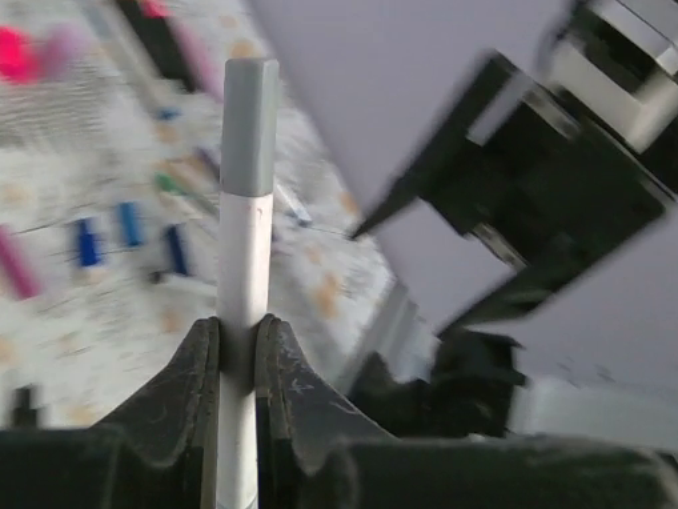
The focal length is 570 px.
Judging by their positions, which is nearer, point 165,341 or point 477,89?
point 477,89

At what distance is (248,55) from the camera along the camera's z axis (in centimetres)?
70.2

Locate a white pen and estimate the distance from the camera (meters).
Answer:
(247, 243), 0.121 meters

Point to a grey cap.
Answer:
(249, 124)

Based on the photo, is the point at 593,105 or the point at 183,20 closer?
the point at 593,105

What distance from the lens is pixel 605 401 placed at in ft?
1.557

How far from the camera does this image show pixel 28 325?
28.2cm

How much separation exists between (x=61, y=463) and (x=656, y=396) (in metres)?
0.518

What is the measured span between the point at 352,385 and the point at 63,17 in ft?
1.369

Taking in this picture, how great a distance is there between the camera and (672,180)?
375 mm

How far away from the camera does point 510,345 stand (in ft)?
1.700

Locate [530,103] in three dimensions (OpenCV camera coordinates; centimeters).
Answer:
(10.1, -8.1, 32.6)

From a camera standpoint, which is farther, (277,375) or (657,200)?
(657,200)

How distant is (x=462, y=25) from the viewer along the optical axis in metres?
0.730

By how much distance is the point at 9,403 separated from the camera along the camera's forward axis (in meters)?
0.256

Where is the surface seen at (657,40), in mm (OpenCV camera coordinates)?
(137, -93, 273)

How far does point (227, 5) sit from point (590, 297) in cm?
60.1

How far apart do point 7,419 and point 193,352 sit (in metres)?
0.200

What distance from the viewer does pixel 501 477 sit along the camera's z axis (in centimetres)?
3.4
